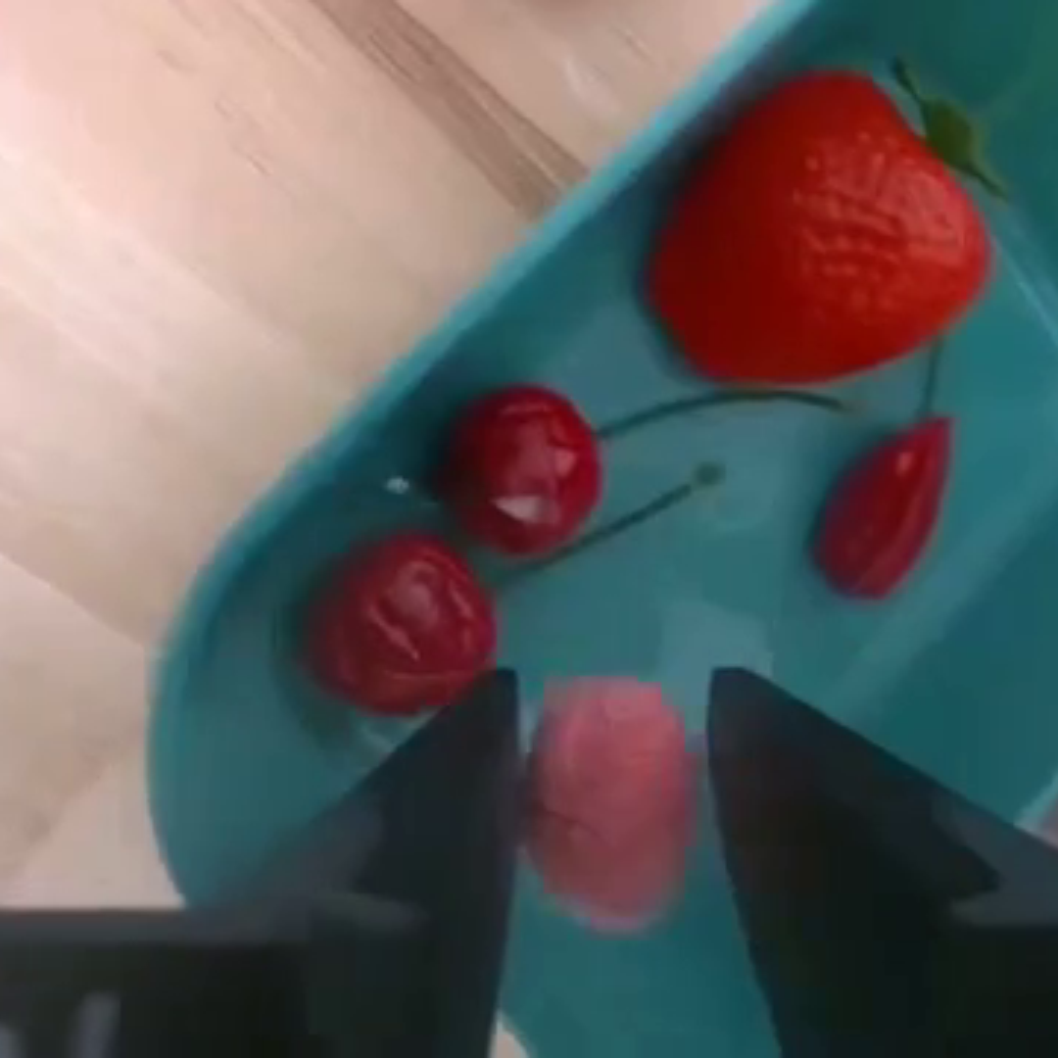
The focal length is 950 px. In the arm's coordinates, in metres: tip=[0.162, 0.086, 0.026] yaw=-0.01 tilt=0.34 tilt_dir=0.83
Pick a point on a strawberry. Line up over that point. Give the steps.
Strawberry: pixel (815, 230)
Spot straight below the gripper: (548, 627)
Error right in the image ≈ 0.028 m
Error up in the image ≈ 0.056 m
Image right, in the arm's axes = (cos(yaw), sin(yaw)) = (cos(-0.01), sin(-0.01)) = (1.000, -0.010)
Image up, in the arm's axes = (-sin(yaw), cos(yaw)) = (0.010, 1.000)
Move = error right * image right + error up * image up = 0.028 * (1.000, -0.010) + 0.056 * (0.010, 1.000) = (0.029, 0.056) m
Goal = tip + move = (0.162, 0.086) + (0.029, 0.056) = (0.191, 0.142) m
Length of the move = sqrt(0.029^2 + 0.056^2) = 0.063 m
Lined up before moving (within 0.02 m)? 0.063 >= 0.02, so no
